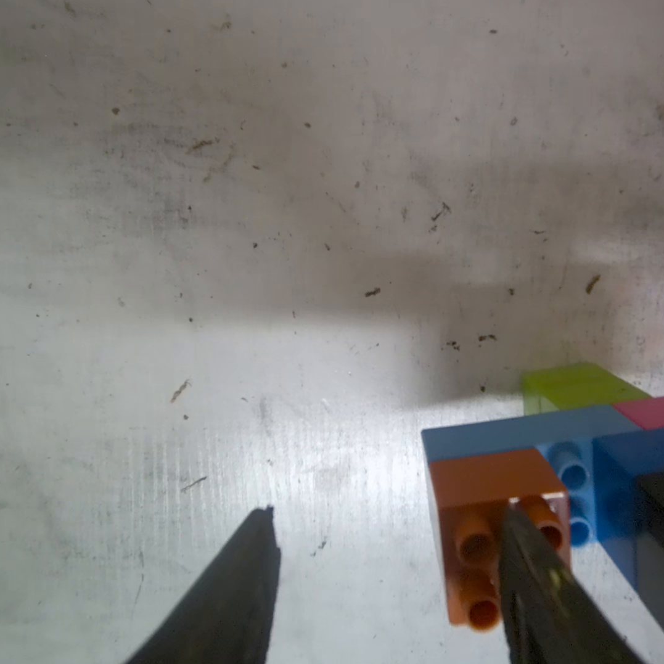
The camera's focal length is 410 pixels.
Suppose both were swapped for identical balls at the same spots. Which ball would appear larger, the lime green brick seen at (569, 387) or the short blue brick seen at (647, 451)?
A) the lime green brick
B) the short blue brick

B

So that the arms' paths don't cross, which object should the right-hand arm in the image handle, the short blue brick seen at (647, 451) or the orange brick seen at (479, 485)?
A) the short blue brick
B) the orange brick

A

Which way in the image would the orange brick seen at (479, 485) need to slide to cover the short blue brick seen at (647, 451), right or left?
A) left
B) right

B

A gripper starting at the camera moves straight at a fixed speed. Which of the lime green brick seen at (569, 387) or the short blue brick seen at (647, 451) takes less time to reach?
A) the lime green brick
B) the short blue brick

B

